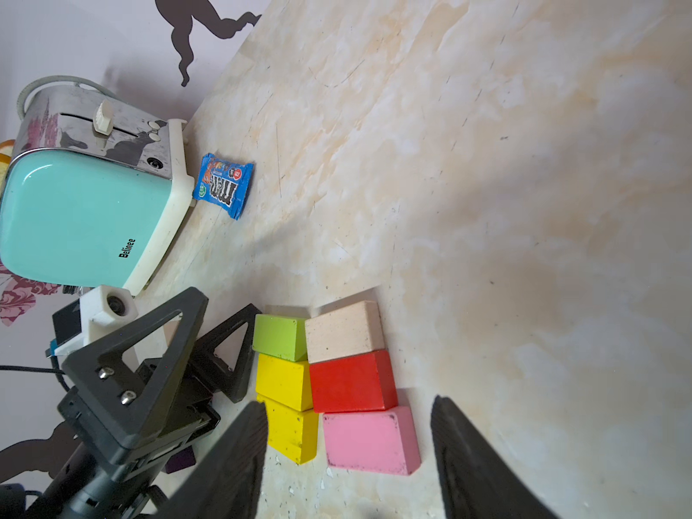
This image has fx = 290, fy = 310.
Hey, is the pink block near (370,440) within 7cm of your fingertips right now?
No.

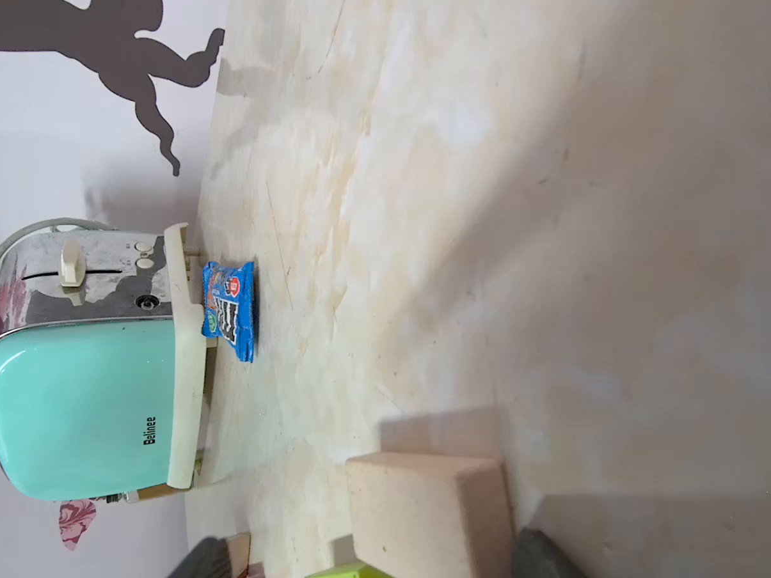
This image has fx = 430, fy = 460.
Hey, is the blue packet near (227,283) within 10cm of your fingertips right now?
No.

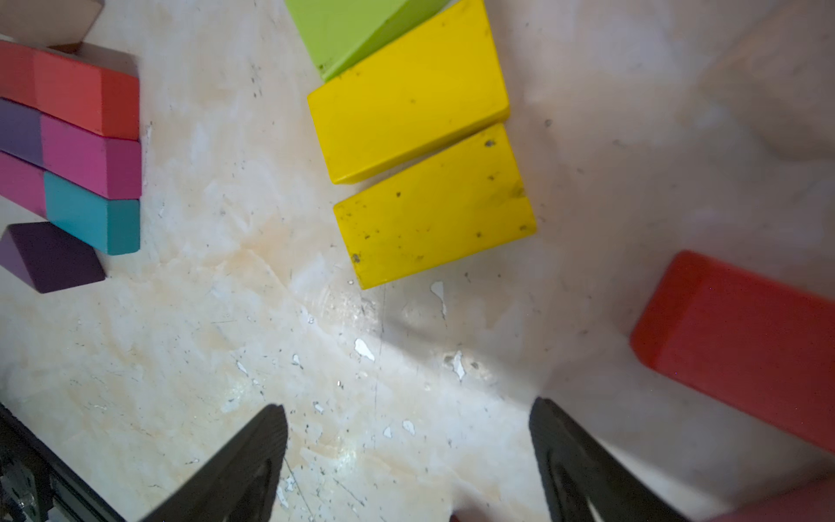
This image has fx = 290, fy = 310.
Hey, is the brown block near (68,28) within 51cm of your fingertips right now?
Yes.

